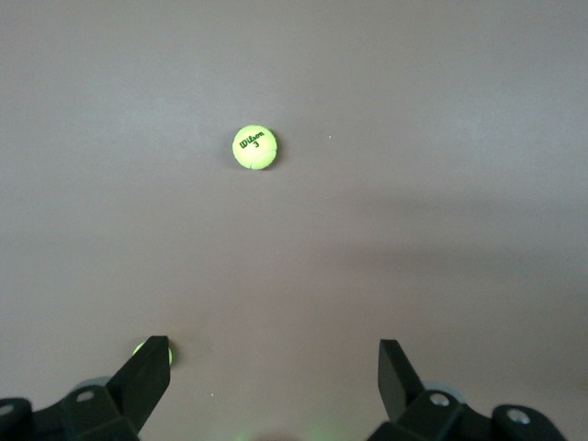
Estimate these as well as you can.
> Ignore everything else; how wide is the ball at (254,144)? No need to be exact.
~7 cm
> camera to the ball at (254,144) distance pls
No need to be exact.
~54 cm
